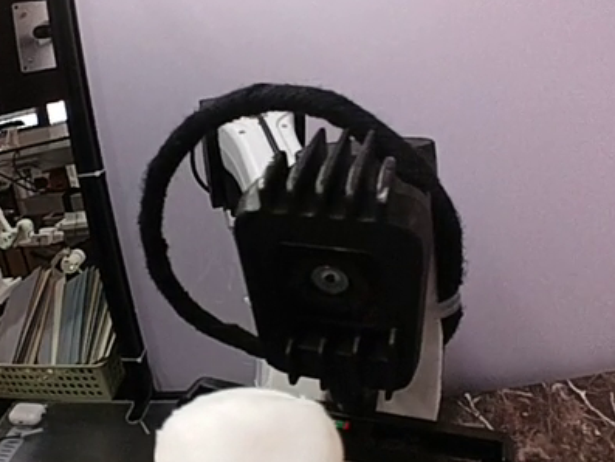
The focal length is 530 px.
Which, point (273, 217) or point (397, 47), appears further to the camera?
point (397, 47)

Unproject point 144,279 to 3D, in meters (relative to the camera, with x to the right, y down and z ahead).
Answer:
(-0.230, 0.069, 0.725)

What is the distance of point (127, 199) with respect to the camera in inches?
26.98

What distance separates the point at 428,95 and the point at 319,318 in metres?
0.59

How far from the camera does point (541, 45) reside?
62.3 cm

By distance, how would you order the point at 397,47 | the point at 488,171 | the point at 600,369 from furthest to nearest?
the point at 600,369
the point at 488,171
the point at 397,47

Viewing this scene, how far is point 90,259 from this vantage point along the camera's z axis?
1007 mm

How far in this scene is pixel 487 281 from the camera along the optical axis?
0.72m

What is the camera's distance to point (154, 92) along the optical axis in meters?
0.64

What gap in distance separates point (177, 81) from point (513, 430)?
2.036 ft

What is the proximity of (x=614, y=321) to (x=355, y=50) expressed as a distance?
56.9 cm

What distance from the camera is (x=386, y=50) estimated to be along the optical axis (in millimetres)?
626

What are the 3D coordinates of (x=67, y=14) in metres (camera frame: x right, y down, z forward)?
(-0.298, -0.280, 0.590)

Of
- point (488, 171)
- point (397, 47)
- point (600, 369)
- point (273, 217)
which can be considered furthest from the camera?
point (600, 369)

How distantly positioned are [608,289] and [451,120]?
365 millimetres

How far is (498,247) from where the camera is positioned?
704 mm

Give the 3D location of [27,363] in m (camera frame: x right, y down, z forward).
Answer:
(-0.449, 0.212, 0.753)

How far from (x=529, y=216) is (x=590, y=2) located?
1.007 ft

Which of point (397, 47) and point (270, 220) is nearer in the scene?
point (270, 220)

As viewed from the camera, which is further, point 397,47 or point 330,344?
point 397,47

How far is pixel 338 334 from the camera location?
109 mm

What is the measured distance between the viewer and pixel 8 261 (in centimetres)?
115.4

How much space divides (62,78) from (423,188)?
0.64 m
